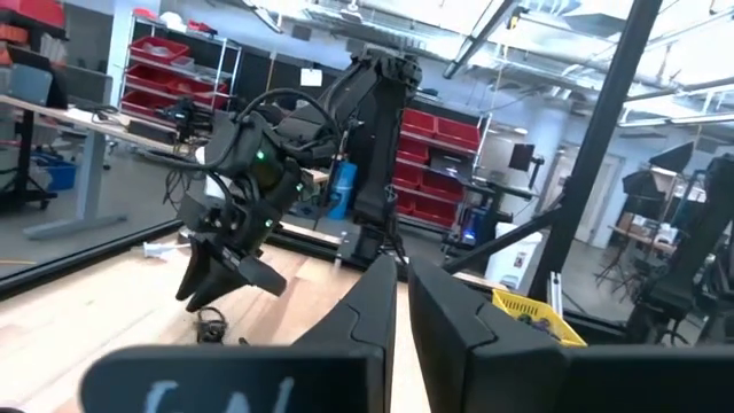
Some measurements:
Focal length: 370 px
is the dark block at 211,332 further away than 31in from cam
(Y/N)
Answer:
N
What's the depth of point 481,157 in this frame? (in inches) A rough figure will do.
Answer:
Around 157in
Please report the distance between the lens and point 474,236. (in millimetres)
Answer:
Around 3667mm
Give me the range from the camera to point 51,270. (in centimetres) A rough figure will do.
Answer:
Around 45cm
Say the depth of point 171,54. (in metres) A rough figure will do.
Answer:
Around 4.47m
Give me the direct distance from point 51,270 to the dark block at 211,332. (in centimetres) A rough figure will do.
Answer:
Around 22cm
